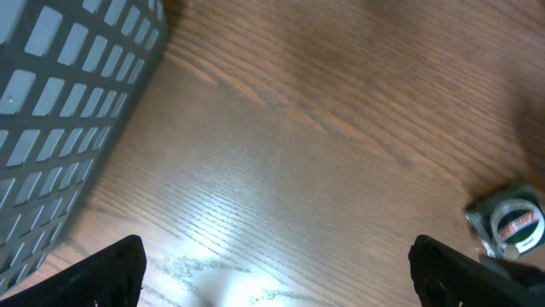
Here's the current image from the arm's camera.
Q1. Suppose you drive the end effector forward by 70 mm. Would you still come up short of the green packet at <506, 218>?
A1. Yes.

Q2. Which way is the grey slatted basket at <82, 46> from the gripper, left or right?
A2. Hmm, left.

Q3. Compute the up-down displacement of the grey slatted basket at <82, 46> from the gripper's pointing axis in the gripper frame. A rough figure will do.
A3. I'd say 57 mm up.

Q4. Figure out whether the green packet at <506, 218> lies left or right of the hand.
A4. Hmm, right.

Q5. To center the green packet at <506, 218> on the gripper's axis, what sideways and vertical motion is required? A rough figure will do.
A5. The alignment correction needed for the green packet at <506, 218> in the gripper's own frame is 246 mm right and 116 mm down.

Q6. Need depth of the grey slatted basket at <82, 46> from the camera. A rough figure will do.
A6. The grey slatted basket at <82, 46> sits about 177 mm away.

